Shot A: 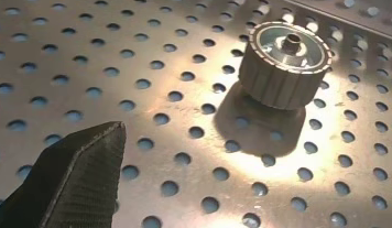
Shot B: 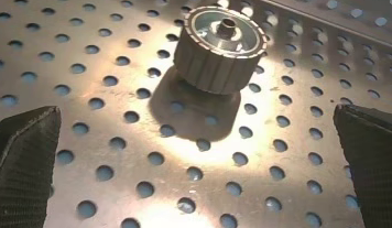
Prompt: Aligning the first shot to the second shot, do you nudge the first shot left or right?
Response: left

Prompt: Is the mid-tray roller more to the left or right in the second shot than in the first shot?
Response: left

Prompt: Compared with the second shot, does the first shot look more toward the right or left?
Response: left

